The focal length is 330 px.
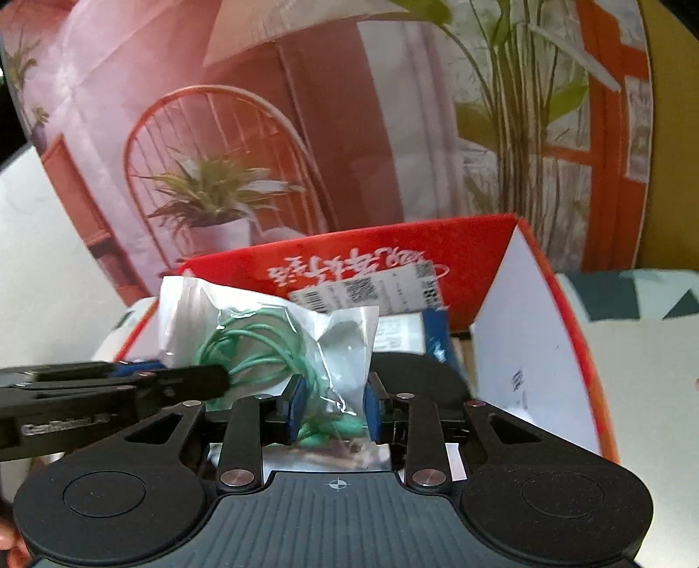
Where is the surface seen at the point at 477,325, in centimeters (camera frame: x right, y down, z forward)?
(13.1, 1.8, 28.2)

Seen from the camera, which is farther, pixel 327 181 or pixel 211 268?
pixel 327 181

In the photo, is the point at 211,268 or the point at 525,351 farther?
the point at 211,268

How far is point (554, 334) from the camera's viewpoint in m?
0.152

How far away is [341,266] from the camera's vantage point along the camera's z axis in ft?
0.910

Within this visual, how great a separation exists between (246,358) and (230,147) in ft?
1.448

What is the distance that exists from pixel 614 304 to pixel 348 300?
1.012ft

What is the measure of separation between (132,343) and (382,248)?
0.224m

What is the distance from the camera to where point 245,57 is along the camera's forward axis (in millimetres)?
356

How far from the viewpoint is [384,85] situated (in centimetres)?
35.8

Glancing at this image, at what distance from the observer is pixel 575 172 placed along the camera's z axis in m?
0.340

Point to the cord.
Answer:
[257, 344]

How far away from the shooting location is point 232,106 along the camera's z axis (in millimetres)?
417

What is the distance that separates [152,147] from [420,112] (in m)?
0.476

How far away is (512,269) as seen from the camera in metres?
0.221

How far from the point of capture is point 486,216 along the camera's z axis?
225mm

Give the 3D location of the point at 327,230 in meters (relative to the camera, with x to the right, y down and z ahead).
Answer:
(-0.016, -0.129, 0.554)

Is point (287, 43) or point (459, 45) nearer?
point (459, 45)
